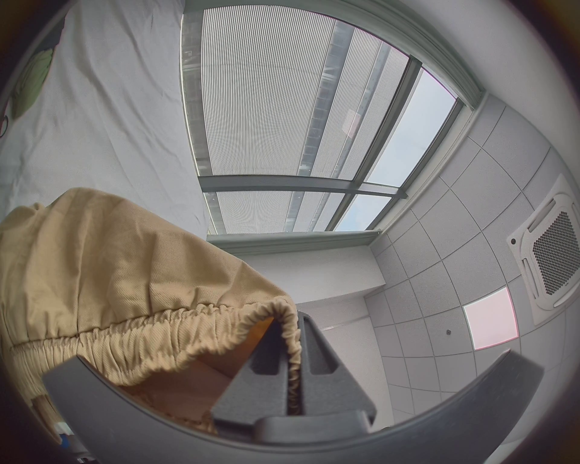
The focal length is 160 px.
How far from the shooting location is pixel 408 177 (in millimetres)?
1793

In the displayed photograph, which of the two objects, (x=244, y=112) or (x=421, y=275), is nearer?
(x=244, y=112)

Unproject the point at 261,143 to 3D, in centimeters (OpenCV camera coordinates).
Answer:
(-23.5, -74.5, 120.3)

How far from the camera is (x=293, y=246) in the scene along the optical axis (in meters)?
2.265

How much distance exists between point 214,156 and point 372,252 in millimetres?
2883

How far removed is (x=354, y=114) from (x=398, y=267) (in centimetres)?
219.7

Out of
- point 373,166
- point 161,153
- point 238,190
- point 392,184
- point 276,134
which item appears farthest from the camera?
point 392,184

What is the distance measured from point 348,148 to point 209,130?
1.240 m

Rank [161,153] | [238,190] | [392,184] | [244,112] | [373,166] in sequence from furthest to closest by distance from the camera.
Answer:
[392,184] → [373,166] → [238,190] → [244,112] → [161,153]

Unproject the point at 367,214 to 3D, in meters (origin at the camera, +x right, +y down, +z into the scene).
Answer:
(1.225, -0.275, 2.323)

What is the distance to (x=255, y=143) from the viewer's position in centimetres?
119.0

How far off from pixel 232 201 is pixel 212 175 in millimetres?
335

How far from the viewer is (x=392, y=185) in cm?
191.6

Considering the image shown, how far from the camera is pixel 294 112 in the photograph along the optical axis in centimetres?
101.9

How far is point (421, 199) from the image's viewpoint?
5.556 ft

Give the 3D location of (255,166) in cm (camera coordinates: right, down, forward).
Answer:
(-32.0, -61.6, 138.4)

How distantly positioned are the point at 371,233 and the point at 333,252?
2.394 ft

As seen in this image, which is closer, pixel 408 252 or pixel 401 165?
pixel 401 165

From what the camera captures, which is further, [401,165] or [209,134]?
[401,165]

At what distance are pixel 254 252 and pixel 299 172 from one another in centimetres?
124.5

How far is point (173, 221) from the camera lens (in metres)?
0.757

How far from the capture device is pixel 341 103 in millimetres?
992

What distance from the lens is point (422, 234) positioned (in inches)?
67.56
